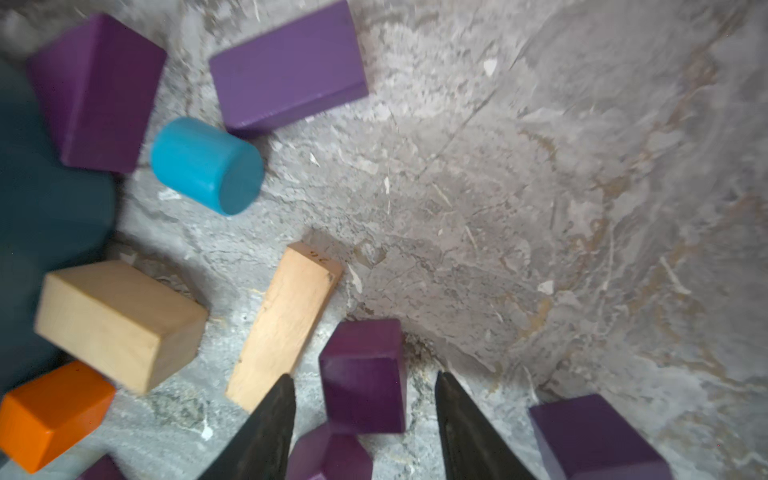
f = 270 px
To get the blue cylinder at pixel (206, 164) onto the brick at pixel (361, 355), is the required image direction down or up?
Down
Hey, the place where the purple slab at pixel (292, 74) is: how would the blue cylinder at pixel (206, 164) have to move to get there, in the camera's left/right, up/down and forward/back?
Right 3.0 cm / up 3.4 cm / forward 0.5 cm
The blue cylinder stays put; if you carried the brick at pixel (361, 355) there, would you move it right or left across the image?
Left
The blue cylinder wider than 1 cm?
Yep
width of the brick at pixel (361, 355) less than 6.3 cm?
Yep
